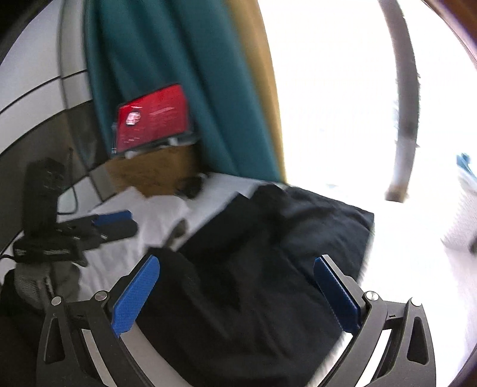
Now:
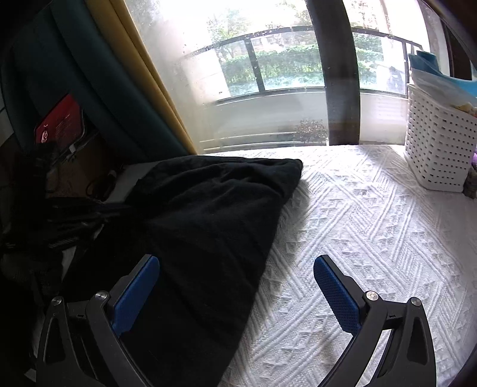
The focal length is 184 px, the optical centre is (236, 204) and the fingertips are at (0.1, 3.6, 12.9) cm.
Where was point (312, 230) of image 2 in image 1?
[372, 268]
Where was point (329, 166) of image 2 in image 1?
[389, 220]
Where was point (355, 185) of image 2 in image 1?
[404, 238]
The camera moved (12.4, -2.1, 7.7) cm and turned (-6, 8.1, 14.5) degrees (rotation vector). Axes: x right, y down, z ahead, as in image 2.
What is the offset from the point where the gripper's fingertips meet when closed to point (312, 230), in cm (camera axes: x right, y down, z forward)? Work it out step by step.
Same point in image 1: (372, 268)
Lens distortion: too large to triangulate
Depth ≈ 17.4 cm
Right of the camera ≈ 7.8 cm
Down from the camera ≈ 2.6 cm
Offset = (right, down, depth) - fingertips = (7.8, 2.6, 17.4) - (0.1, 3.6, 12.9) = (7.7, -1.0, 4.5) cm
Would closing now pinch that exact spot? no
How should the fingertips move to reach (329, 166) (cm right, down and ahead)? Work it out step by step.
Same point in image 1: (389, 220)
Lens distortion: too large to triangulate
Depth ≈ 22.9 cm
Right of the camera ≈ 13.1 cm
Down from the camera ≈ -5.4 cm
Offset = (right, down, depth) - fingertips = (13.1, -5.4, 22.9) - (0.1, 3.6, 12.9) = (13.0, -9.0, 10.0) cm
Would closing now pinch that exact spot? no
